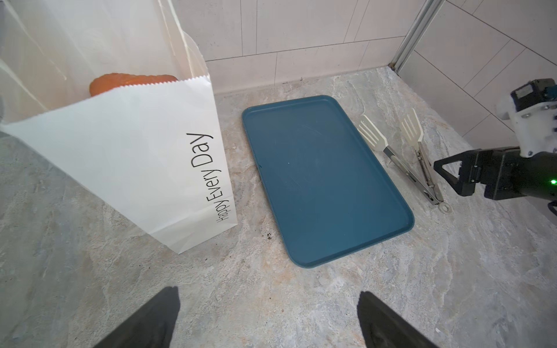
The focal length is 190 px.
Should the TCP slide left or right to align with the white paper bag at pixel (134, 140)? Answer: Confirmed: left.
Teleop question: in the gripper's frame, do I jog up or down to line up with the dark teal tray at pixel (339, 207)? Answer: In the tool frame, the vertical direction toward the dark teal tray at pixel (339, 207) is down.
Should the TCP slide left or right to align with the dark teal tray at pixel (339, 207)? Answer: Confirmed: right.
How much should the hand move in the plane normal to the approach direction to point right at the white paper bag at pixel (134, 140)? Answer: It's 0.096 meters to the left and 0.050 meters up in the gripper's frame.
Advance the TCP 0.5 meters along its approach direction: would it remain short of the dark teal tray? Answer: No.
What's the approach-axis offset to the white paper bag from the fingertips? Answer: Approx. 0.080 meters.
